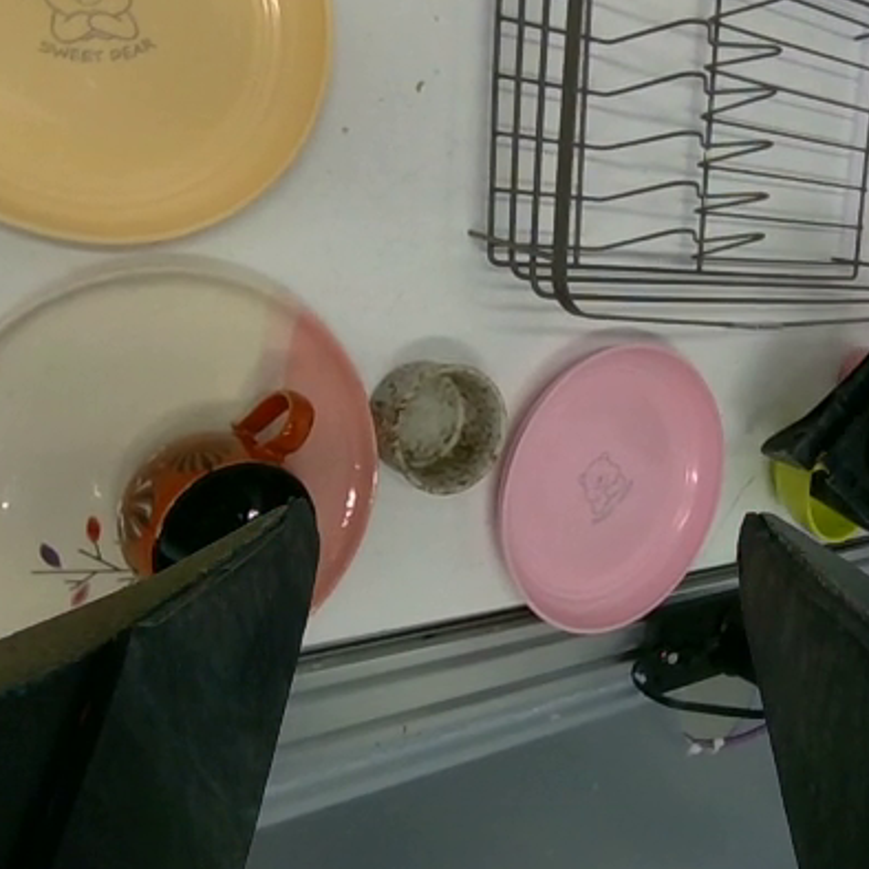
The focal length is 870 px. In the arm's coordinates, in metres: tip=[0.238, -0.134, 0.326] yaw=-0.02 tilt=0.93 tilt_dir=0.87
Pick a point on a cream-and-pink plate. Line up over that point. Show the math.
Cream-and-pink plate: at (144, 351)
Where the gripper would land: (98, 347)
Gap right in the picture ≈ 0.019 m
Gap up in the picture ≈ -0.004 m
Picture right, in the arm's axes = (cos(yaw), sin(yaw)) = (cos(-0.02), sin(-0.02)) = (1.000, -0.020)
Picture up, in the arm's axes = (-sin(yaw), cos(yaw)) = (0.020, 1.000)
Move = gap right × picture right + gap up × picture up = 0.019 × (1.000, -0.020) + (-0.004) × (0.020, 1.000) = (0.019, -0.004) m
New position = tip + move = (0.238, -0.134) + (0.019, -0.004) = (0.257, -0.138) m
Length of the move = √(0.019² + (-0.004)²) = 0.019 m
Lined up before moving (within 0.02 m)? 0.019 < 0.02, so yes
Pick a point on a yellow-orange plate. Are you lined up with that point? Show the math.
Yellow-orange plate: at (93, 62)
Where the gripper would land: (98, 347)
Gap right in the picture ≈ 0.008 m
Gap up in the picture ≈ 0.121 m
Picture right, in the arm's axes = (cos(yaw), sin(yaw)) = (cos(-0.02), sin(-0.02)) = (1.000, -0.020)
Picture up, in the arm's axes = (-sin(yaw), cos(yaw)) = (0.020, 1.000)
Move = gap right × picture right + gap up × picture up = 0.008 × (1.000, -0.020) + 0.121 × (0.020, 1.000) = (0.010, 0.121) m
New position = tip + move = (0.238, -0.134) + (0.010, 0.121) = (0.248, -0.013) m
Length of the move = √(0.010² + 0.121²) = 0.121 m
Lined up (within 0.02 m)? 0.121 ≥ 0.02, so no
